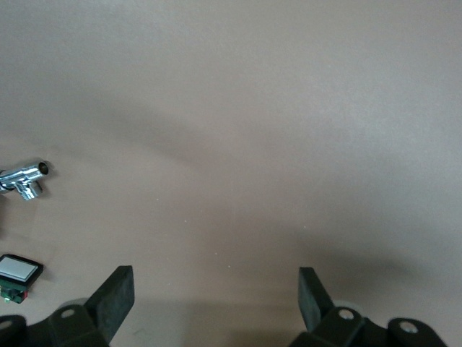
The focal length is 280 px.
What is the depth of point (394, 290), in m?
0.383
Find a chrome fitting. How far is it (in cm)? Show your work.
Pixel: (25, 177)
Edge pixels: (24, 166), (24, 199)
Size in the image = 199 - 166 = 33 px
Real size ≈ 3.8 cm
Depth = focal length · real size / size in the image = 280 · 3.8 / 33 = 32.2 cm
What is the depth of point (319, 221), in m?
0.344
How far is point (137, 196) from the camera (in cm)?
32.9
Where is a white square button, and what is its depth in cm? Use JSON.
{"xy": [19, 271], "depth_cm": 34.0}
